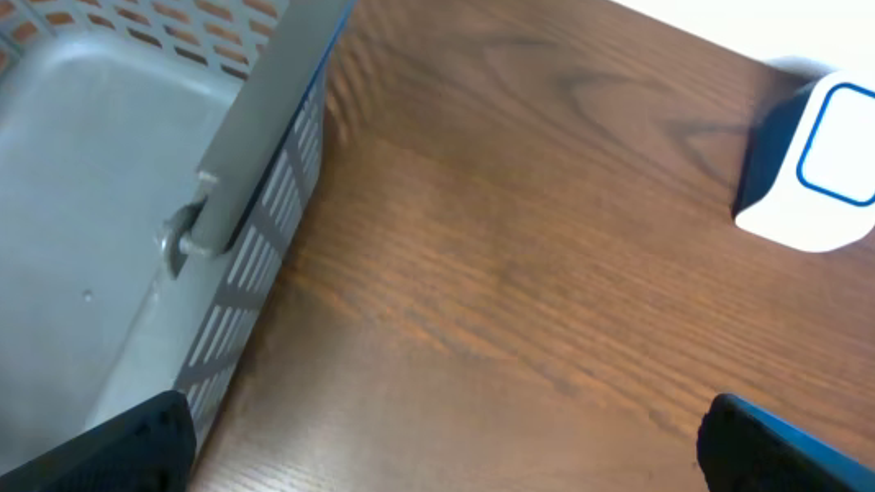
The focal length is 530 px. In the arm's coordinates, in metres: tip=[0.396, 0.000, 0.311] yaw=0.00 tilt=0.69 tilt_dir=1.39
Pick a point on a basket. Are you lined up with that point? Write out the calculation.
Basket: pixel (120, 54)
Where the gripper would land if it went straight down: (380, 371)
Gap right in the image: about -0.209 m
Gap up in the image: about 0.237 m
Image right, in the arm's axes = (cos(yaw), sin(yaw)) = (cos(0.00), sin(0.00)) = (1.000, 0.000)
Image up, in the arm's axes = (-sin(yaw), cos(yaw)) = (0.000, 1.000)
Move = gap right * image right + gap up * image up = -0.209 * (1.000, 0.000) + 0.237 * (0.000, 1.000) = (-0.209, 0.237) m
New position = tip + move = (0.396, 0.000) + (-0.209, 0.237) = (0.187, 0.237) m
Length of the move = sqrt((-0.209)^2 + 0.237^2) = 0.316 m
Lined up (within 0.02 m)? 0.316 >= 0.02, so no
